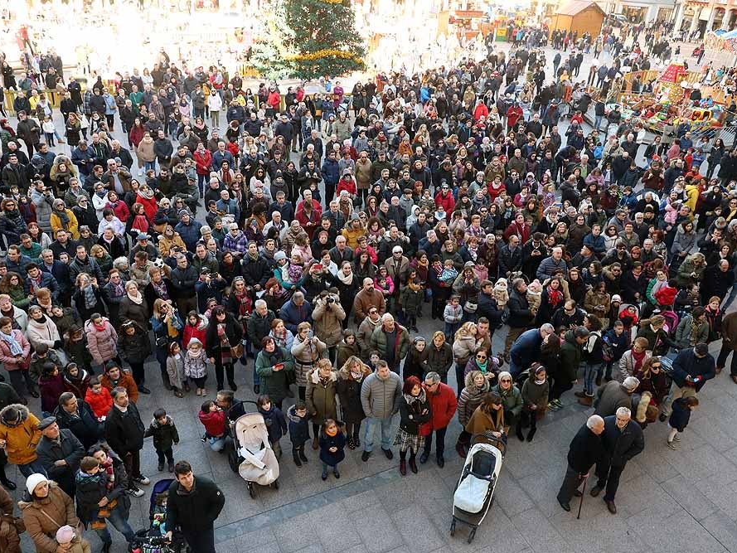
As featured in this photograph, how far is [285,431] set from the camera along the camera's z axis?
689cm

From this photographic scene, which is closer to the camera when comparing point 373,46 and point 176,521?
point 176,521

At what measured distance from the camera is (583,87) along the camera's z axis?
25189 mm

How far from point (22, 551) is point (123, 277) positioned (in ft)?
13.0

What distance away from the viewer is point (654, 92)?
25.6 meters

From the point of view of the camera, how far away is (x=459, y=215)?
425 inches

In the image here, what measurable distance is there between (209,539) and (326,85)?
65.3ft

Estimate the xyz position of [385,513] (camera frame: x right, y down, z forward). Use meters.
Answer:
(0.20, 2.68, 6.42)

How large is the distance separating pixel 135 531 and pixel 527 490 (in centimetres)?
443

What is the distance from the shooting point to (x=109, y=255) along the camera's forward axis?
351 inches

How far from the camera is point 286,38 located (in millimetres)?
21874

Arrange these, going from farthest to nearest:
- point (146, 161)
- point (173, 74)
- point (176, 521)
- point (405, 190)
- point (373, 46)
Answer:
point (373, 46)
point (173, 74)
point (146, 161)
point (405, 190)
point (176, 521)

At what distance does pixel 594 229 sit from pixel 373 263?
13.7ft

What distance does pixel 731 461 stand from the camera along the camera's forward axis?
24.2ft

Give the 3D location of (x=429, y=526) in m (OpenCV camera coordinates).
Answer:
(0.68, 2.76, 6.28)

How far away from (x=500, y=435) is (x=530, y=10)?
63.9 m

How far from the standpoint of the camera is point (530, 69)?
2997 centimetres

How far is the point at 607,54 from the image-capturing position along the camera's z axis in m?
41.8

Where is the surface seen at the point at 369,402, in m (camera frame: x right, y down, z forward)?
(0.01, 1.48, 6.64)

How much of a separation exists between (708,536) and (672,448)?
53.2 inches

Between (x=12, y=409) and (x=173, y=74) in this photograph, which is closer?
(x=12, y=409)

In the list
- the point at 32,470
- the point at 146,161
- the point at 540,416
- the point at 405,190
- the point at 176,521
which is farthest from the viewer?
the point at 146,161

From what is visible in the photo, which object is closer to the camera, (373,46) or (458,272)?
(458,272)
